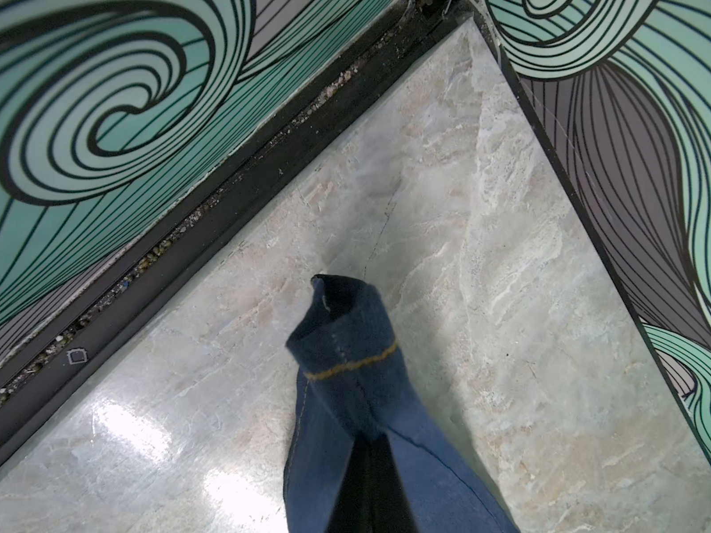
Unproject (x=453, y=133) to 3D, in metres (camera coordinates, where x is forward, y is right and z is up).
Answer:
(0.258, 0.086, 0.107)

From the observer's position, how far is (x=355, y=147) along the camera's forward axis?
0.236 m

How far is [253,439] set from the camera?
0.788ft

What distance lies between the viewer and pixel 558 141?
301 millimetres

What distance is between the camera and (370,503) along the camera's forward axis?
0.211 ft

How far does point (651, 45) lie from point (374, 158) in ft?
0.673

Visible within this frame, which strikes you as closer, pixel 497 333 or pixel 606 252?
pixel 497 333

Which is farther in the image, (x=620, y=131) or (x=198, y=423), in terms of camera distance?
(x=620, y=131)

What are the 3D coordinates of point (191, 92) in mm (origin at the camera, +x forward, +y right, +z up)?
(148, -78, 78)

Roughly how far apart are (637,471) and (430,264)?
430mm

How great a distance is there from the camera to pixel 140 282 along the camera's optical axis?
9.88 inches

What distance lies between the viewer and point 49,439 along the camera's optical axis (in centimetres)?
20.4

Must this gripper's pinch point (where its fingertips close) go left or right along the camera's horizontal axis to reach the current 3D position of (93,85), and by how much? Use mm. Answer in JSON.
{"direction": "left", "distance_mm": 91}

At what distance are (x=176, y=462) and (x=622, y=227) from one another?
18.42 inches

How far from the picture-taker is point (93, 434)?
0.690 ft

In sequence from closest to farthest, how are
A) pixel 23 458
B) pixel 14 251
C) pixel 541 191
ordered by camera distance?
1. pixel 14 251
2. pixel 23 458
3. pixel 541 191

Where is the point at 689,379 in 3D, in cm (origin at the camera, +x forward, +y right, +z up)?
(38.8, 46.0, -14.5)

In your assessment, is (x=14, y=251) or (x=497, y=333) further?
(x=497, y=333)

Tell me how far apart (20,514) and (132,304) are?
0.140m

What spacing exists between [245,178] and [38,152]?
16.2 cm

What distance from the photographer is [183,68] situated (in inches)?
5.13

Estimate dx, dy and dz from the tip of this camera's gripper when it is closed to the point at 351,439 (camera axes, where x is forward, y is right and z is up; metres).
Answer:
(0.001, -0.005, 0.000)

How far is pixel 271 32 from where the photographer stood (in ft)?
0.523

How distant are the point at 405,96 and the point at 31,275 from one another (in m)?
0.265

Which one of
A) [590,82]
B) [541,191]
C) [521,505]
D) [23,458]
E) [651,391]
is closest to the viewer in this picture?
[23,458]

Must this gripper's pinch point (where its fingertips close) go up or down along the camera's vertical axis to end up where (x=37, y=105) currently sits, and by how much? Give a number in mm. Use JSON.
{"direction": "up", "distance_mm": 97}

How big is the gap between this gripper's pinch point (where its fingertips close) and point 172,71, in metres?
0.152
